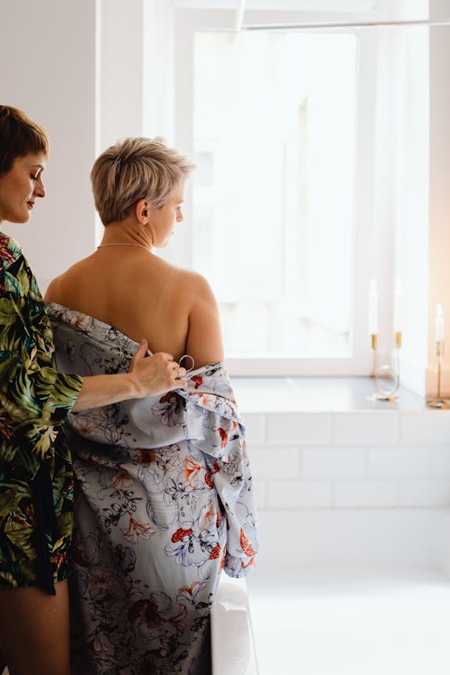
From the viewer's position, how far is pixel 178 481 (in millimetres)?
1685

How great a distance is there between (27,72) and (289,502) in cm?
153

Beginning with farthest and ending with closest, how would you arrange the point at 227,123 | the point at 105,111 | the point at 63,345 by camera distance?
the point at 227,123
the point at 105,111
the point at 63,345

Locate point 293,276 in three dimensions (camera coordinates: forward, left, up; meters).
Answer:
(3.28, -0.28, 0.25)

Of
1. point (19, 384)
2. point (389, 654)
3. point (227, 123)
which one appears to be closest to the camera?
point (19, 384)

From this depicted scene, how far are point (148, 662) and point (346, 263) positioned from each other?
1918mm

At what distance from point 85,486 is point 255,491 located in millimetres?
924

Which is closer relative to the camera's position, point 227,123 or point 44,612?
point 44,612

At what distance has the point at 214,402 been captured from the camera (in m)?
1.70

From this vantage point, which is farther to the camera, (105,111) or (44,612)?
(105,111)

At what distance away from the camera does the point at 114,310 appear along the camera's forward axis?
1.68 metres

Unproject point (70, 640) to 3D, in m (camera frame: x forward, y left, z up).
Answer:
(1.74, 0.33, -0.64)

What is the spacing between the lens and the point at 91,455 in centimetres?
169

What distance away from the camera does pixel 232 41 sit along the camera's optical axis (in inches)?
123

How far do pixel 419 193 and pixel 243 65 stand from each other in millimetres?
911

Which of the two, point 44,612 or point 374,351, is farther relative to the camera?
point 374,351

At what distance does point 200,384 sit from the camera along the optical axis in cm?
172

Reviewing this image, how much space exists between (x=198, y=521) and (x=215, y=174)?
1841 mm

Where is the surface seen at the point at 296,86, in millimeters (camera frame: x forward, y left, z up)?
(3228, -293, 1029)

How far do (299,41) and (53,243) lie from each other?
1.49 m

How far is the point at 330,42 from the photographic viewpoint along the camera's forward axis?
317 cm

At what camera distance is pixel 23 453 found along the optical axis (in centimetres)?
147

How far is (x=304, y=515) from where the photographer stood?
8.31 feet
